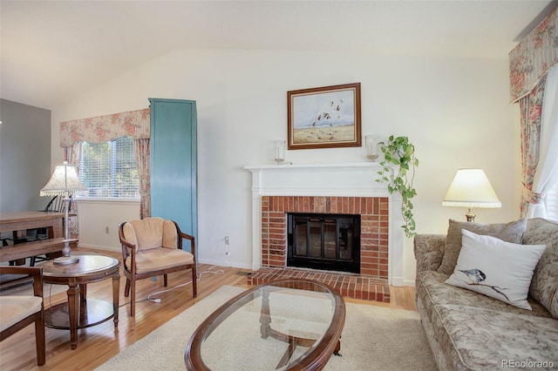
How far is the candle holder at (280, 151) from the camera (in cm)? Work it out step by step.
Edge pixels: (280, 139), (279, 163)
Actual size ≈ 30.2 cm
Size in the image = sqrt((280 - 279)^2 + (163 - 139)^2) = 24 px
Focal length ≈ 270 px
Distance = focal length * actual size / size in the image = 270 * 30.2 / 24 = 339.8 cm
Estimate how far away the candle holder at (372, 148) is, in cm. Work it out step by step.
Edge pixels: (372, 134), (371, 161)
Actual size ≈ 29.8 cm
Size in the image = sqrt((372 - 371)^2 + (161 - 134)^2) = 27 px
Distance = focal length * actual size / size in the image = 270 * 29.8 / 27 = 298.0 cm
